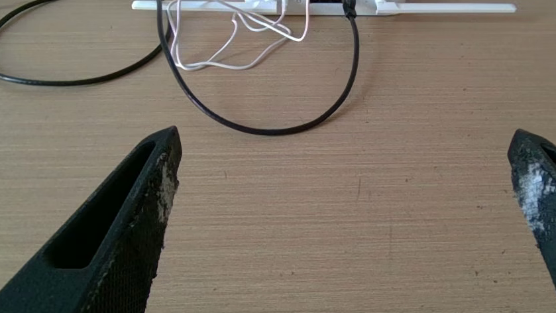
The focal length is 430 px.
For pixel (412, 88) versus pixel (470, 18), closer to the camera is pixel (412, 88).
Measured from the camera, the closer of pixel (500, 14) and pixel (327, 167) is pixel (327, 167).
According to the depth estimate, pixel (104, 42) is twenty inches from the camera.
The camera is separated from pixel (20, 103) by seventeen inches.
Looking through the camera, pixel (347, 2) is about twenty inches away.
